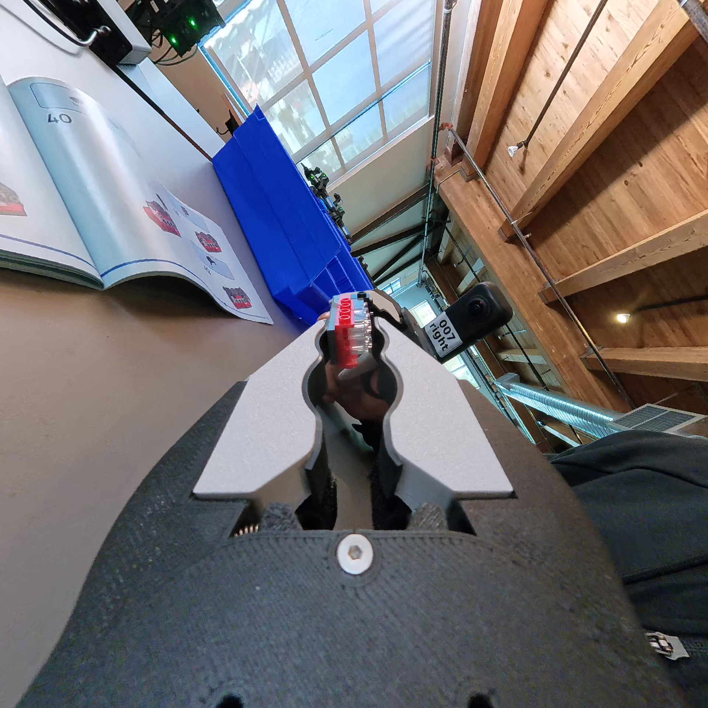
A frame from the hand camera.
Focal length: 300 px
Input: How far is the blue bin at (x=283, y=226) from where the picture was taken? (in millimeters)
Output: It's 365 millimeters away.
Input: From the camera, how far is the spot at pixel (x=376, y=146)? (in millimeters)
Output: It's about 4137 millimeters away.
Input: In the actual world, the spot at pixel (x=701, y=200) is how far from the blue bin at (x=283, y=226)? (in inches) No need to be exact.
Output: Just about 139 inches.
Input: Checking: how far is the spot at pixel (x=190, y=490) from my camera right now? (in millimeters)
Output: It's 64 millimeters away.
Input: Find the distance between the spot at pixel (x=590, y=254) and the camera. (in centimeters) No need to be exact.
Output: Roughly 366 centimeters from the viewpoint.
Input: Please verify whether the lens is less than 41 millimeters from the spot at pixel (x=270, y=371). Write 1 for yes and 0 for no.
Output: 0
